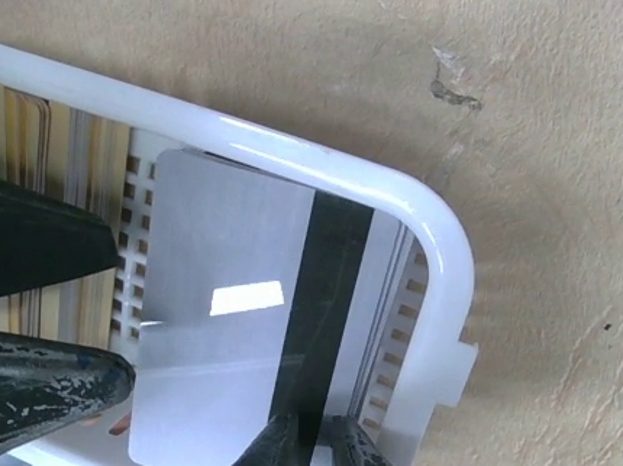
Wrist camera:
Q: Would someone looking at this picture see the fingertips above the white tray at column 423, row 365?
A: No.
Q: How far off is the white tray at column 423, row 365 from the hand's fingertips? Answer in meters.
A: 0.035 m.
